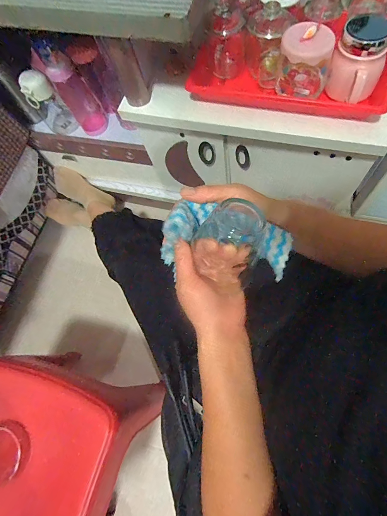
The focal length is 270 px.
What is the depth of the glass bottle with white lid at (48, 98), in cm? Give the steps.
Edges: (23, 70), (69, 135)
Actual span ≈ 20.6 cm
Span in pixels = sqrt((69 - 23)^2 + (135 - 70)^2) = 80 px
Distance from the camera = focal length * actual span / span in pixels = 270 * 20.6 / 80 = 69.5 cm
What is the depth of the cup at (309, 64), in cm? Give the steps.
Edges: (312, 21), (295, 97)
Actual span ≈ 13.9 cm
Span in pixels = sqrt((312 - 295)^2 + (97 - 21)^2) = 78 px
Distance from the camera = focal length * actual span / span in pixels = 270 * 13.9 / 78 = 48.1 cm
